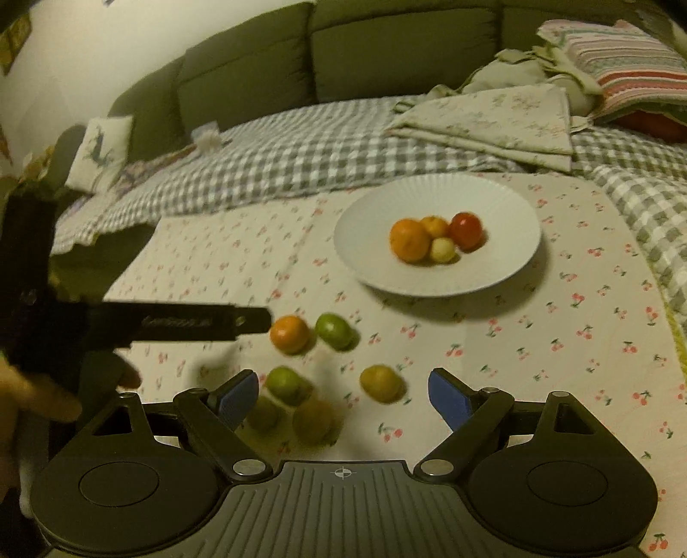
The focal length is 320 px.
- deeper object, the surface at x=253, y=51 vs the surface at x=168, y=283: The surface at x=253, y=51.
- the surface at x=218, y=118 / the surface at x=583, y=216 distance: 115.4 centimetres.
- the surface at x=140, y=101 to the surface at x=351, y=349 dist: 148.8 centimetres.
